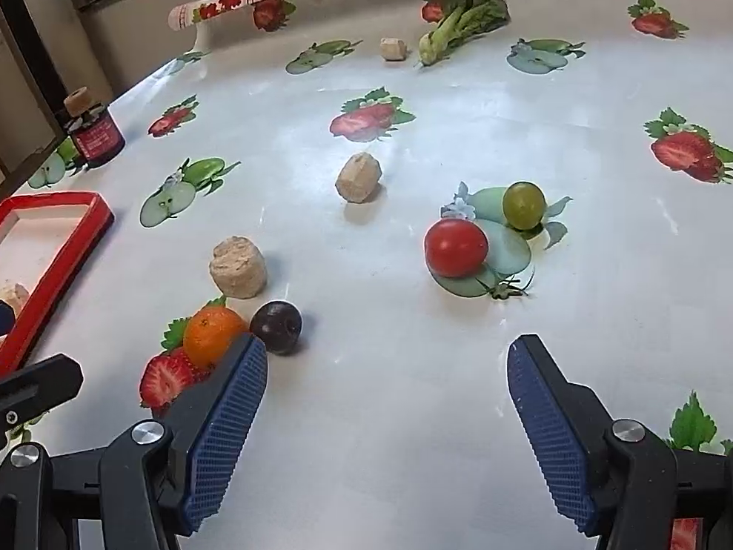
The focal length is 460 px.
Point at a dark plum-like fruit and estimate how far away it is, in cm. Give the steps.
Position in the image: (276, 322)
Opposite edges: (261, 306), (295, 344)
Apparent span = sqrt((295 - 261)^2 + (344 - 306)^2) = 51 px
Physical span ≈ 2.6 cm
Depth = focal length * physical span / apparent span = 460 * 2.6 / 51 = 23.5 cm
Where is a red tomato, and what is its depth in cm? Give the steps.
Position in the image: (456, 245)
Opposite edges: (424, 247), (488, 247)
Apparent span = 488 - 424 = 64 px
Physical span ≈ 3.3 cm
Depth = focal length * physical span / apparent span = 460 * 3.3 / 64 = 23.7 cm
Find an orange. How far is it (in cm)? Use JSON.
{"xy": [214, 326], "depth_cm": 21.5}
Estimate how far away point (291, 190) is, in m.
0.333
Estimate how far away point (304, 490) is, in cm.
17.5
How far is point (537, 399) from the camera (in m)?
0.095
